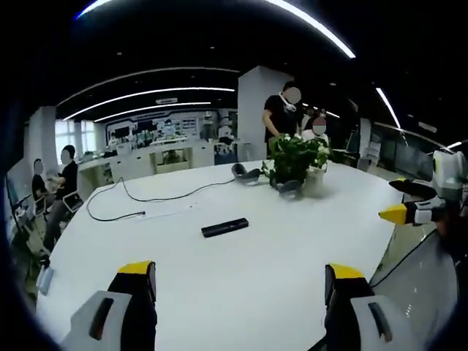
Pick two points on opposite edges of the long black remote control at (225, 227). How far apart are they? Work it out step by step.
Physical span ≈ 14.6 cm
Edge pixels: (202, 233), (248, 222)
Apparent span = √((248 - 202)² + (233 - 222)²) = 47 px
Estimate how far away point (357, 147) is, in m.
1.407
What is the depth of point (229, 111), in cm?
373.7
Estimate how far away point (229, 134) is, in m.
3.285
